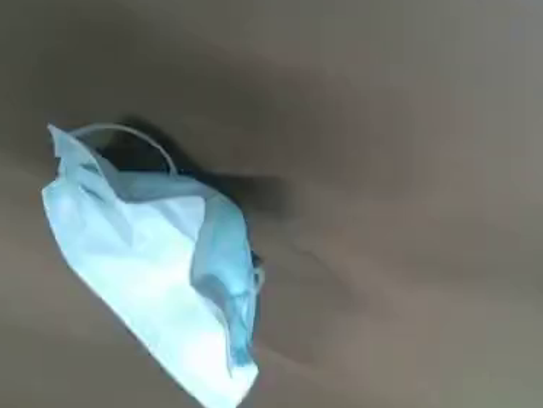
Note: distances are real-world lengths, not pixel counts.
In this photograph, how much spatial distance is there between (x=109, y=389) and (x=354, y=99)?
0.329 meters

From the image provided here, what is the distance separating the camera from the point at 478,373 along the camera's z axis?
12.62 inches

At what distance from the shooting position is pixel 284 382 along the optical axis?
0.377 meters

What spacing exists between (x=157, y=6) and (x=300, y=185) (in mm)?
101

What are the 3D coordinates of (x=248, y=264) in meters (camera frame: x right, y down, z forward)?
(-0.012, 0.031, 0.282)

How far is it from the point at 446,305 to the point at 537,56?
0.445ft

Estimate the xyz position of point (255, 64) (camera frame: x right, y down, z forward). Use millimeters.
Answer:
(-7, -58, 244)

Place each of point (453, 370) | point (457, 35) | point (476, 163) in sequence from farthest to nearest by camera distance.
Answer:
point (453, 370) → point (476, 163) → point (457, 35)

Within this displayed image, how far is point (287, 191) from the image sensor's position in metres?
0.279

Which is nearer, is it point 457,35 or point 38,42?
point 457,35

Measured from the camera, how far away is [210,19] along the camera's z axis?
0.238 metres

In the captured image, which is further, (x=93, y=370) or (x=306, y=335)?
(x=93, y=370)

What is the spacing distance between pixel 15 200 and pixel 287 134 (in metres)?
0.181

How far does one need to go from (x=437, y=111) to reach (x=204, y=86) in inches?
3.97

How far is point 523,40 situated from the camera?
0.211 m

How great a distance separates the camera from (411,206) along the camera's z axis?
26.5cm

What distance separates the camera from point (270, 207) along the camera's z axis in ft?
0.946

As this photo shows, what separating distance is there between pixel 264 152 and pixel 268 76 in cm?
3.8

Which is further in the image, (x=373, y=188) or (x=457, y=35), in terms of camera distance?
(x=373, y=188)

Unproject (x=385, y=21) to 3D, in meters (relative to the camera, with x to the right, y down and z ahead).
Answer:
(0.043, -0.068, 0.220)

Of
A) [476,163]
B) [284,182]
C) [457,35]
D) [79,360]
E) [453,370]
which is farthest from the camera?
[79,360]

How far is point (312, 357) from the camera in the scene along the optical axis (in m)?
0.352

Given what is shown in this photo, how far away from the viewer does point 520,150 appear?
236 millimetres
